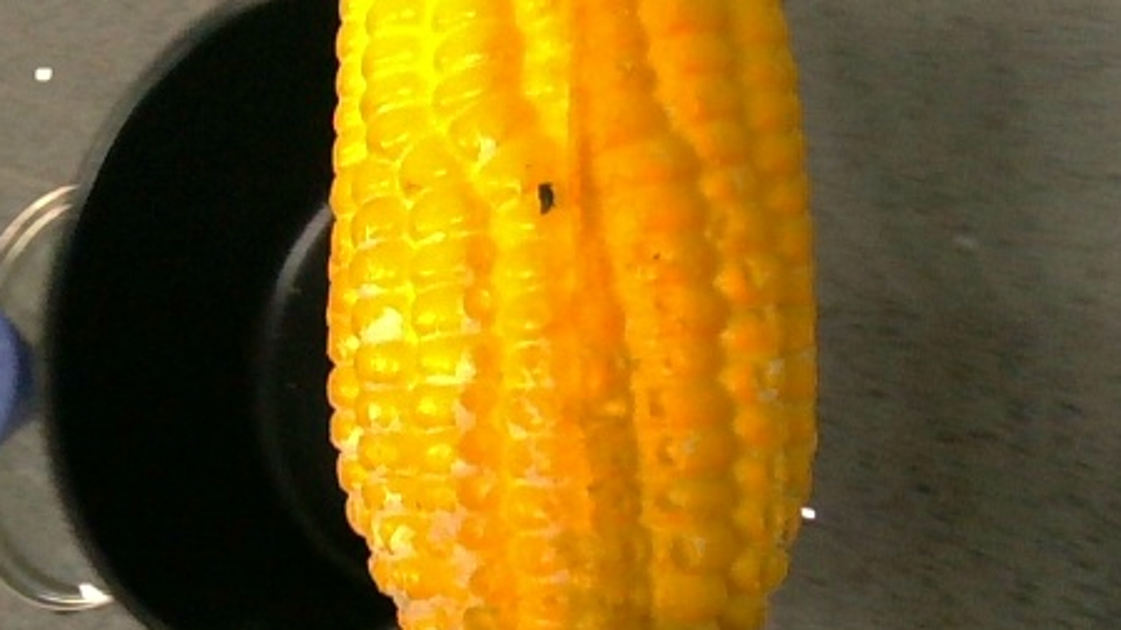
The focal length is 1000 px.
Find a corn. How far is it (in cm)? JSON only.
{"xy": [574, 272], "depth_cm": 7.8}
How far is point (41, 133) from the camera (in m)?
0.436
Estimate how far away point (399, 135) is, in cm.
8.5
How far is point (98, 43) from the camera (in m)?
0.421
